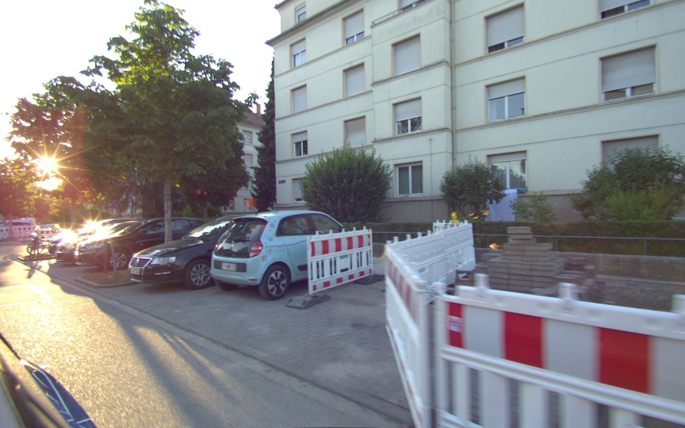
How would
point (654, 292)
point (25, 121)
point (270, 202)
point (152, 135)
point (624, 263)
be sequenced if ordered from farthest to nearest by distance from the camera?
point (270, 202) → point (25, 121) → point (152, 135) → point (624, 263) → point (654, 292)

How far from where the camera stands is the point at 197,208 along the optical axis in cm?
2396

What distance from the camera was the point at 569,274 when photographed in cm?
466

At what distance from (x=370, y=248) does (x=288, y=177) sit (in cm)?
1765

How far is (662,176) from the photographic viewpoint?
816 cm

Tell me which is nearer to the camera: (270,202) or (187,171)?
(187,171)

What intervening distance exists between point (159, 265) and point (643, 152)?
13.1 m

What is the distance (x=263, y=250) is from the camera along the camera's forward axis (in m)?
6.09

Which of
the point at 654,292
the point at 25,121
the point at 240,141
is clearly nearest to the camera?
the point at 654,292

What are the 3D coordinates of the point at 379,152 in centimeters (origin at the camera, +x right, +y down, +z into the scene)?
(221, -308, 1865)

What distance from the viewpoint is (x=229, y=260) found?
6350 mm

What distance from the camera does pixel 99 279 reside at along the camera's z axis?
8742 millimetres

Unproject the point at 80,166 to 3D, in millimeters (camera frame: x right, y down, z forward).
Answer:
(-12732, -2246, 17669)

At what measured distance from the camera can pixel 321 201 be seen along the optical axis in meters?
15.7

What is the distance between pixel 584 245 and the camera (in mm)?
7835

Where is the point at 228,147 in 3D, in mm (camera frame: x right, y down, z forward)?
(-3346, -1945, 10970)

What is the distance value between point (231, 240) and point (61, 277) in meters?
6.80

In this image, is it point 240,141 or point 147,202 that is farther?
point 147,202

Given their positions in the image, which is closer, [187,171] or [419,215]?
[187,171]

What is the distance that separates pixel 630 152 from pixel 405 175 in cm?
902

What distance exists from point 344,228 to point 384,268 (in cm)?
191

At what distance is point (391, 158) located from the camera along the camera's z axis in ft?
59.7

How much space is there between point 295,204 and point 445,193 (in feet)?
37.8
